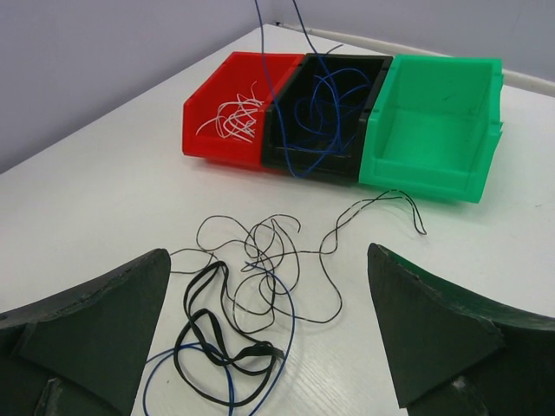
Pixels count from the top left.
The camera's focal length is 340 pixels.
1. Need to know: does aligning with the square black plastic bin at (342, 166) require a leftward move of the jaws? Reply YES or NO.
NO
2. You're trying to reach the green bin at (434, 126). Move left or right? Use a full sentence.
Horizontally, the green bin at (434, 126) is offset from the gripper to the right.
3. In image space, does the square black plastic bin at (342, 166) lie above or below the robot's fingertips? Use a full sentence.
In the picture, the square black plastic bin at (342, 166) is above the robot's fingertips.
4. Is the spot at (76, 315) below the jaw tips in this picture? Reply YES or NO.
YES.
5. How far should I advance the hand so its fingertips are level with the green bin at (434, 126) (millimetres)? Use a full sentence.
The remaining forward travel before the fingers are even with the green bin at (434, 126) is 290 millimetres.
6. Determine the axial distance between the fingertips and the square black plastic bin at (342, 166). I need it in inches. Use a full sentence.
The forward offset of the square black plastic bin at (342, 166) from the gripper's fingertips along the tool axis is 7.8 inches.
